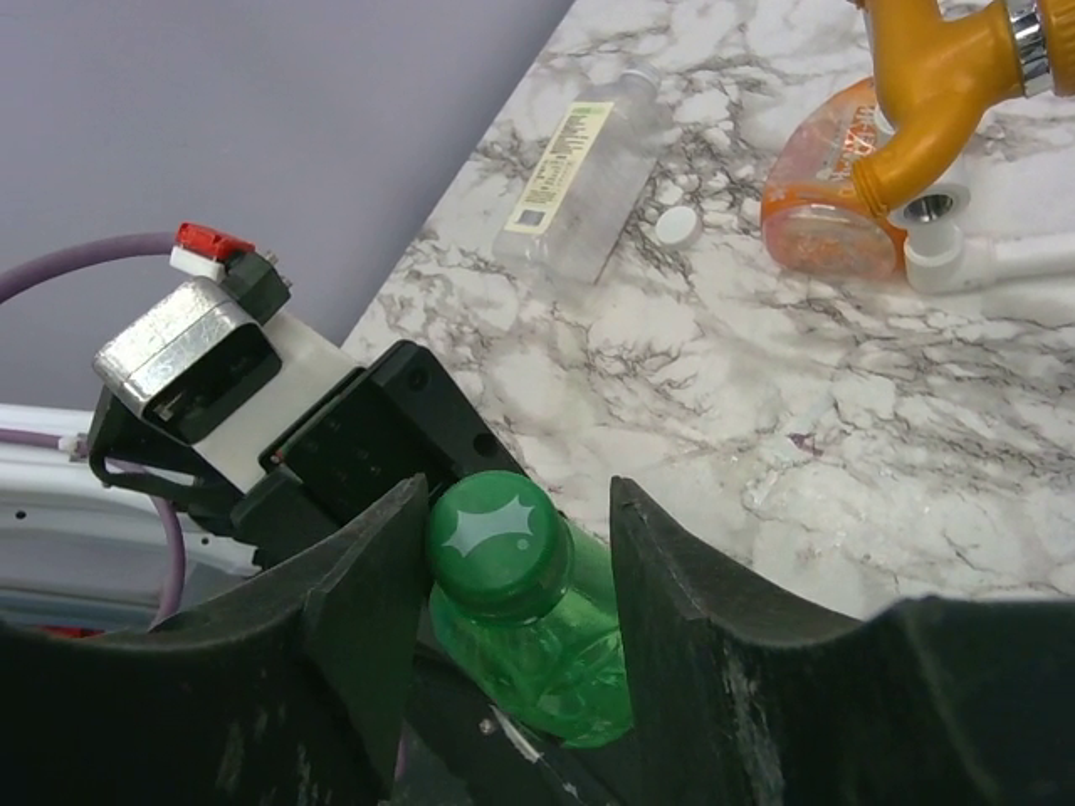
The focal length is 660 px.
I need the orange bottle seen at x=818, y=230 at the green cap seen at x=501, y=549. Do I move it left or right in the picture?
Left.

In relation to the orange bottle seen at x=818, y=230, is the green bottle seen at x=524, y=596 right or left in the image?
Left.

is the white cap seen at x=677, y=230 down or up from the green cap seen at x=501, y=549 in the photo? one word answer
Up.

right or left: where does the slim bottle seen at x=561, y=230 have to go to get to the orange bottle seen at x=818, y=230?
Right.

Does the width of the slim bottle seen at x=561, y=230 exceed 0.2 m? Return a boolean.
False

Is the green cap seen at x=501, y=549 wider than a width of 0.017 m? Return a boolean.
True

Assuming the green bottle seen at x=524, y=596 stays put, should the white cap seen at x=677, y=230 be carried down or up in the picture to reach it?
Down.

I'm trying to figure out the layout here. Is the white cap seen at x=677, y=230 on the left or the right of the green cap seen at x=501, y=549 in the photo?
Right.

